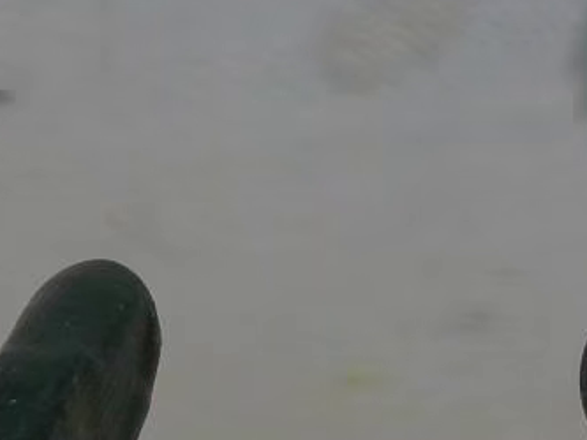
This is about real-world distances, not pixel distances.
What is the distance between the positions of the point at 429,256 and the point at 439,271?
0.041 ft

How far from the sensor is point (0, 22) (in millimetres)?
319

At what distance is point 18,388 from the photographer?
0.07 meters

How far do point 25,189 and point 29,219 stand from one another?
0.02 meters

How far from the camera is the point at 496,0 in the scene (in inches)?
12.82

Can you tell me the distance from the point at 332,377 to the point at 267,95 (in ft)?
0.56

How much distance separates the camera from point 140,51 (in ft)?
1.07

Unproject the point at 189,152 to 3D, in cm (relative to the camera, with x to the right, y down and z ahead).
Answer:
(-4.9, -3.1, 34.9)

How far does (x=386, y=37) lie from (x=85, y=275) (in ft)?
0.85

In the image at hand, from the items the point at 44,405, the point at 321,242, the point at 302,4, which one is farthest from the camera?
the point at 321,242

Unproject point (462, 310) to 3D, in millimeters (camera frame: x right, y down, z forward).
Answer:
(97, 52, 402)

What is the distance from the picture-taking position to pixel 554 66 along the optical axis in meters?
0.34

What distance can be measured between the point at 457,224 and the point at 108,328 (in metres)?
0.31

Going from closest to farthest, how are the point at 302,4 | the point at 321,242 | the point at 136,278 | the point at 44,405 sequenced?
the point at 44,405 → the point at 136,278 → the point at 302,4 → the point at 321,242

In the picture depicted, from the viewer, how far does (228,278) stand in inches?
15.01

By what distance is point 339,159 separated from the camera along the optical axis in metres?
0.35

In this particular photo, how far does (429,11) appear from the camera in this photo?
32.7 cm

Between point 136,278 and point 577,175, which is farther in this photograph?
point 577,175

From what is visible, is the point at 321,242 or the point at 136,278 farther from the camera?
the point at 321,242

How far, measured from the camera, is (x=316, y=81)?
338mm

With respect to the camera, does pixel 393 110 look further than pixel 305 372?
No

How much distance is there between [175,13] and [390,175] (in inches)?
4.96

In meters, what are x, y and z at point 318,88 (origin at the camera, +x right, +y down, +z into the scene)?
(0.012, -0.060, 0.339)
